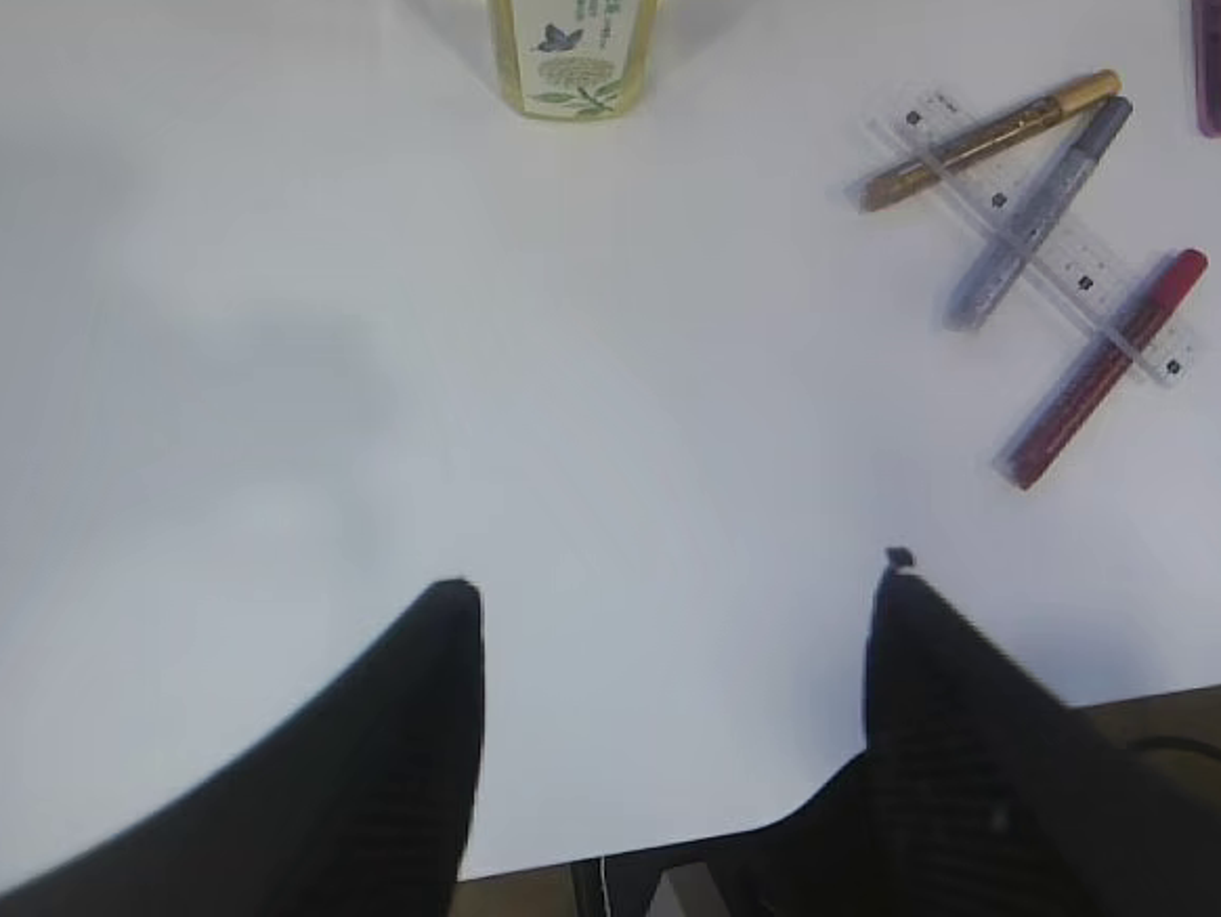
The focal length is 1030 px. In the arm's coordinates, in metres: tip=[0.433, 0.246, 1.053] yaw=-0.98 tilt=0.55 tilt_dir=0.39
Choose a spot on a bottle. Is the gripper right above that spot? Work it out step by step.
Bottle: pixel (575, 5)
Where the gripper would land: (579, 585)
Gap right in the image: about -0.008 m
Gap up in the image: about 0.191 m
Image right, in the arm's axes = (cos(yaw), sin(yaw)) = (cos(-0.98), sin(-0.98)) = (0.557, -0.830)
Image up, in the arm's axes = (-sin(yaw), cos(yaw)) = (0.830, 0.557)
Move = gap right * image right + gap up * image up = -0.008 * (0.557, -0.830) + 0.191 * (0.830, 0.557) = (0.154, 0.113) m
New position = tip + move = (0.433, 0.246) + (0.154, 0.113) = (0.587, 0.359) m
Length of the move = sqrt(0.154^2 + 0.113^2) = 0.191 m
Lined up (within 0.02 m)? 0.191 >= 0.02, so no
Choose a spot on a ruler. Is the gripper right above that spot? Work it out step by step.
Ruler: pixel (1087, 278)
Where the gripper would land: (579, 585)
Gap right in the image: about 0.219 m
Gap up in the image: about 0.133 m
Image right, in the arm's axes = (cos(yaw), sin(yaw)) = (cos(-0.98), sin(-0.98)) = (0.557, -0.830)
Image up, in the arm's axes = (-sin(yaw), cos(yaw)) = (0.830, 0.557)
Move = gap right * image right + gap up * image up = 0.219 * (0.557, -0.830) + 0.133 * (0.830, 0.557) = (0.232, -0.108) m
New position = tip + move = (0.433, 0.246) + (0.232, -0.108) = (0.665, 0.138) m
Length of the move = sqrt(0.232^2 + (-0.108)^2) = 0.256 m
Lined up (within 0.02 m)? 0.256 >= 0.02, so no
